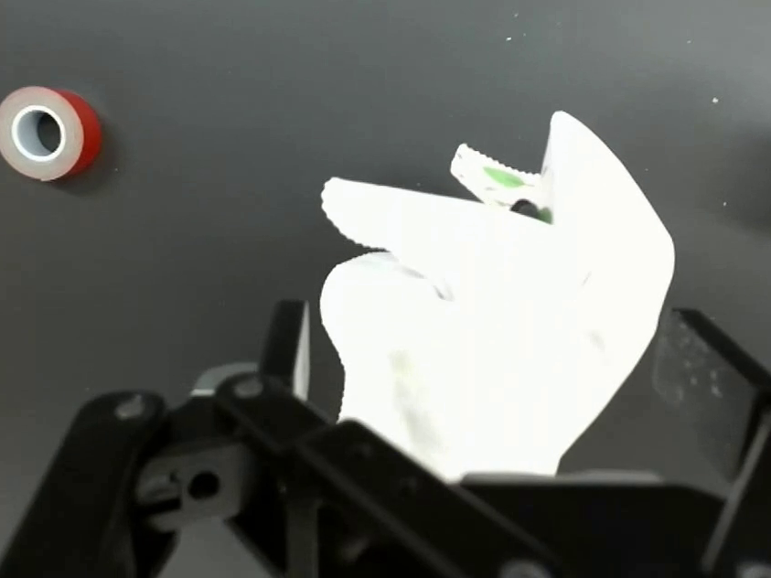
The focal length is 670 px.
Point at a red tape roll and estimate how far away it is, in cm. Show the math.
Pixel: (38, 108)
Opposite edges: (47, 88), (47, 180)
Size in the image = 180 − 88 = 92 px
Actual size ≈ 5.2 cm
Depth = focal length × actual size ÷ size in the image = 670 × 5.2 ÷ 92 = 37.9 cm
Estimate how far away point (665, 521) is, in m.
0.088
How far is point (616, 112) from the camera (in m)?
0.384
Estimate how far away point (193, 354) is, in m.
0.433
